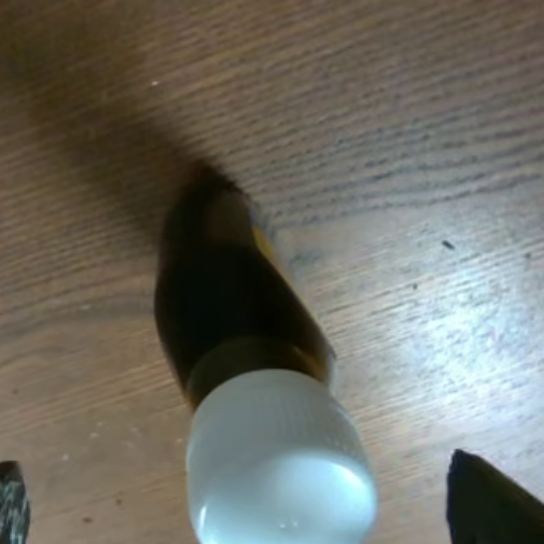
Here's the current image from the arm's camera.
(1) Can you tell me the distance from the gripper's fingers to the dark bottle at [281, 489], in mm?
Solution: 19 mm
